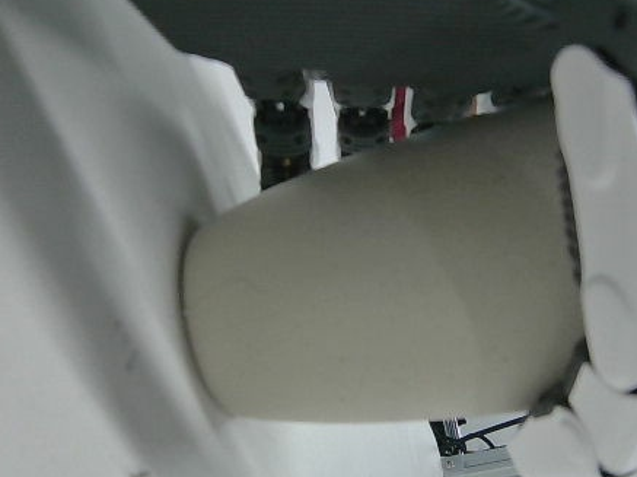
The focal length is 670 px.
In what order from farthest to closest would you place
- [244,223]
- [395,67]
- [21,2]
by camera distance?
[244,223], [21,2], [395,67]

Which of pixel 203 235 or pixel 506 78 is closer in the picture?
pixel 506 78

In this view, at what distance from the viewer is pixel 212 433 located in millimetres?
163

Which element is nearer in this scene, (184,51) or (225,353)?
(184,51)

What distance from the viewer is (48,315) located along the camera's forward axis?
0.112 m

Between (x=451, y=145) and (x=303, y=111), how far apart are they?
49mm

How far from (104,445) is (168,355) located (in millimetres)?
33

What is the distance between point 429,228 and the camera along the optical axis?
0.382ft

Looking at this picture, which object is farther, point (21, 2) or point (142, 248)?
point (142, 248)

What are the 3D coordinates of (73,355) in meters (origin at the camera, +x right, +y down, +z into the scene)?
(-0.041, 0.020, 0.116)

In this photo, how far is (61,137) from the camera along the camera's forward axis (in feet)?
0.423

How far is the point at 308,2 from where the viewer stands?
0.086 metres

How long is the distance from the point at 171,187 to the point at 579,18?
121 millimetres

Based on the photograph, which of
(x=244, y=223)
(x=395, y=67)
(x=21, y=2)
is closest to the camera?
(x=395, y=67)

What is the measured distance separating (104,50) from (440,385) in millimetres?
104

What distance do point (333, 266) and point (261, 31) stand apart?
0.047 m

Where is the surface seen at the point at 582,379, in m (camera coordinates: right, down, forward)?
(0.039, 0.021, 0.096)

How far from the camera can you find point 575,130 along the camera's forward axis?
80 mm

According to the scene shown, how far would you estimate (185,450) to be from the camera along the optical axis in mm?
147

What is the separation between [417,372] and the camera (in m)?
0.121

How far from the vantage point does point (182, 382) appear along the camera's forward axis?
15.4 centimetres

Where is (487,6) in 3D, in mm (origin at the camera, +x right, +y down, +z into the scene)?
(21, -28, 82)

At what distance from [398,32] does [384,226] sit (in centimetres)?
3.9
